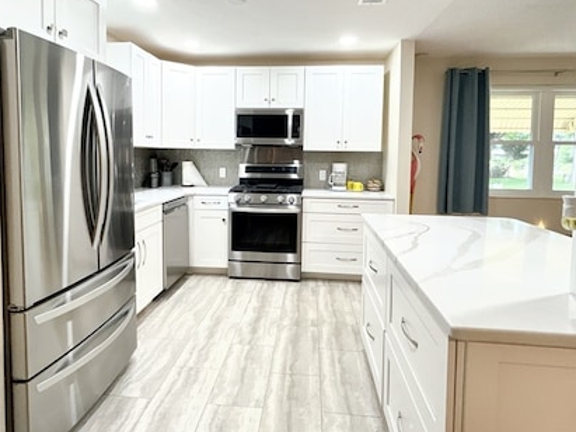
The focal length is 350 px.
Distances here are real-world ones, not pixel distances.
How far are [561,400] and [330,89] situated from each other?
3.33 meters

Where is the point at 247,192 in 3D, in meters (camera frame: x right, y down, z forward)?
(-0.45, -0.28, 3.69)

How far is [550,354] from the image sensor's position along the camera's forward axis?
0.91 meters

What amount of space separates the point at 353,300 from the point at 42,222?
8.53 feet

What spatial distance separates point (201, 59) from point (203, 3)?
67.2 inches

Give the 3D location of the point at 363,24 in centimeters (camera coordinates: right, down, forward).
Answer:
(64, -166, 281)

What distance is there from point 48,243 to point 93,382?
790 millimetres

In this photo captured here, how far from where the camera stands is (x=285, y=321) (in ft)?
9.41

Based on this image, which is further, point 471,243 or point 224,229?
point 224,229

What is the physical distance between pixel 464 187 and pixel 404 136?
4.82 feet

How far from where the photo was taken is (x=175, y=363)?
2283 mm

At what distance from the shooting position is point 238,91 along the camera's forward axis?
12.3 ft

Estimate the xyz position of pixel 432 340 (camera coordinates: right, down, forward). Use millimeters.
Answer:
(416, 348, 1092)

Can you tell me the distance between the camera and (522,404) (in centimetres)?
95

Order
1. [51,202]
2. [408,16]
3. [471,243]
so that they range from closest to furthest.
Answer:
1. [51,202]
2. [471,243]
3. [408,16]

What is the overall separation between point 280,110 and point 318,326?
2.23 m

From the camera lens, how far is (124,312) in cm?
203

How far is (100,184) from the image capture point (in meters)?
1.64

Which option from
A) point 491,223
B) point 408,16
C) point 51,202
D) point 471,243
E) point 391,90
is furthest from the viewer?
point 391,90

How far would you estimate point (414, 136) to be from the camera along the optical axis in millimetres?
4409

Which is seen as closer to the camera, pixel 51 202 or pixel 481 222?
pixel 51 202

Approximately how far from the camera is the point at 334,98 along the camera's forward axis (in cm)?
371

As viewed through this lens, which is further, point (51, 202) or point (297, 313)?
point (297, 313)
